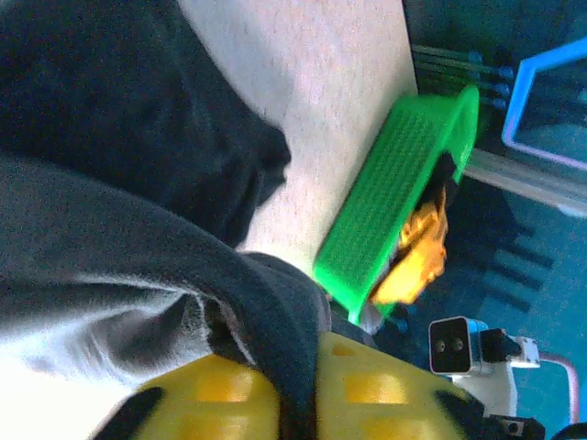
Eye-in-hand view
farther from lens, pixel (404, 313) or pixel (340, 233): pixel (404, 313)
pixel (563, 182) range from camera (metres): 0.610
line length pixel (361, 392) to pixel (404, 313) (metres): 0.671
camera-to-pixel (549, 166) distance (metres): 0.597
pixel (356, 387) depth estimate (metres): 0.070
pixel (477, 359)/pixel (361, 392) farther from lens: pixel (477, 359)
